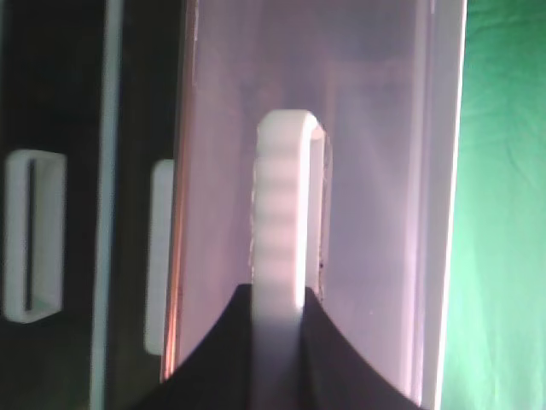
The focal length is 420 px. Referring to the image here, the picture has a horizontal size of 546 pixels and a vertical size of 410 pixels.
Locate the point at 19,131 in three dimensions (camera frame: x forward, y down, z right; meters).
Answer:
(0.282, -0.039, -0.171)

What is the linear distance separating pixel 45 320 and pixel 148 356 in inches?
2.95

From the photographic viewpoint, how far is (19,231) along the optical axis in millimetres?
253

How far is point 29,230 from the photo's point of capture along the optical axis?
257 mm

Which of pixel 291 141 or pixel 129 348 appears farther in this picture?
pixel 129 348

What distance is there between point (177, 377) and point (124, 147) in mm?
209

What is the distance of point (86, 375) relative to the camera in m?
0.264

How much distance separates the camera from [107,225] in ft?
0.855

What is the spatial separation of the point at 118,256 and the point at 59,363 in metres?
0.082

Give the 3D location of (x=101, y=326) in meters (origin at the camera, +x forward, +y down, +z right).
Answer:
(0.263, 0.085, -0.108)

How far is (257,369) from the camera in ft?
0.308

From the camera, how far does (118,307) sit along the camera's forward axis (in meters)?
0.258

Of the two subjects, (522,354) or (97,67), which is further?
(522,354)

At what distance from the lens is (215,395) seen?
2.61 inches

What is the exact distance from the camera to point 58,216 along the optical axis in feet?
0.890

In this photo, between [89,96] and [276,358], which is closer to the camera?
[276,358]

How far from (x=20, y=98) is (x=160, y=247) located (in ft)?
0.471

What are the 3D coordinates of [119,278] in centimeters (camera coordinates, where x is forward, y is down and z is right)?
(25.8, 5.4, -9.5)

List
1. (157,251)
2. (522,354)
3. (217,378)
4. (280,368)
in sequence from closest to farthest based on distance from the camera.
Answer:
1. (217,378)
2. (280,368)
3. (157,251)
4. (522,354)

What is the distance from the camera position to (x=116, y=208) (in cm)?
25.9

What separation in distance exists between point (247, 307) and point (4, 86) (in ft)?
0.909

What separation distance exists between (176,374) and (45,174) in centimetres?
23.4

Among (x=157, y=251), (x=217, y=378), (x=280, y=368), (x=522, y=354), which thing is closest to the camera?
(x=217, y=378)
